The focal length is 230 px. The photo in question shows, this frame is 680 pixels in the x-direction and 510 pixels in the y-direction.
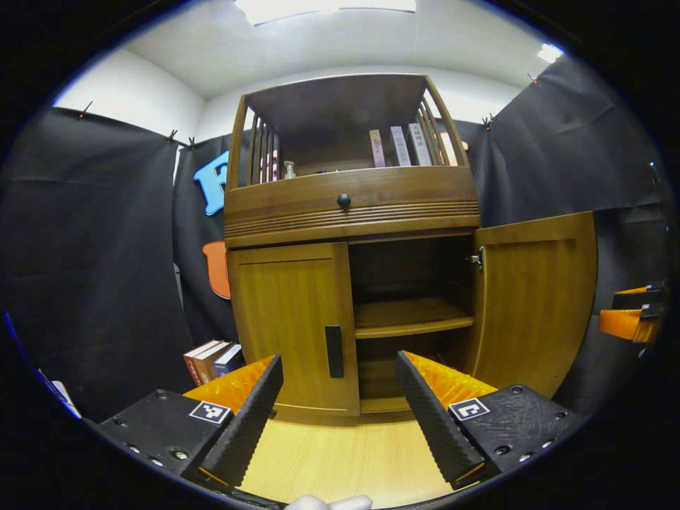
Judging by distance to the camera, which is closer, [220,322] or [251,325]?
[251,325]

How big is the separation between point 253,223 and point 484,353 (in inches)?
22.01

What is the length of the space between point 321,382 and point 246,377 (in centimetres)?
41.3

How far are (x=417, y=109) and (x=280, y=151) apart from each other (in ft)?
1.774

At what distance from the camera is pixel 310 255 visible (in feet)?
1.397

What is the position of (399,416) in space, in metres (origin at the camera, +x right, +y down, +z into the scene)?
(0.168, 0.516, 0.468)

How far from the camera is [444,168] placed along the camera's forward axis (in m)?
0.397

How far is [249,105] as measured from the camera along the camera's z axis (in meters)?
0.513

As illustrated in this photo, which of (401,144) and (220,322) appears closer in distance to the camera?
(401,144)

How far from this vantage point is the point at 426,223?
39.7 cm

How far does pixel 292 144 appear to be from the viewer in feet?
2.580

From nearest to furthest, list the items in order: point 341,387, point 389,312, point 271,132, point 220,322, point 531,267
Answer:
1. point 531,267
2. point 341,387
3. point 389,312
4. point 271,132
5. point 220,322

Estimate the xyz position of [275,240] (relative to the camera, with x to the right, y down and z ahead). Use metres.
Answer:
(-0.126, -0.032, 0.429)

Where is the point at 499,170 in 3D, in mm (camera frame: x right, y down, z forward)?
(832, -510, 898)

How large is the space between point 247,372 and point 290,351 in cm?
36.9

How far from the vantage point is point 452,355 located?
0.545m

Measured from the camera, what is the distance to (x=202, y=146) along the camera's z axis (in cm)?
92.9

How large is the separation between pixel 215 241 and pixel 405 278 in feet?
2.703

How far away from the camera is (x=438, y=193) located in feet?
1.304

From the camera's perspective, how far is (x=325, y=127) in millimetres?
703

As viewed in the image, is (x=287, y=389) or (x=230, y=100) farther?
(x=230, y=100)

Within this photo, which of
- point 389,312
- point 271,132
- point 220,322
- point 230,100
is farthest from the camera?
point 230,100

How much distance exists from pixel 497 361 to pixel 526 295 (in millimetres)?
164
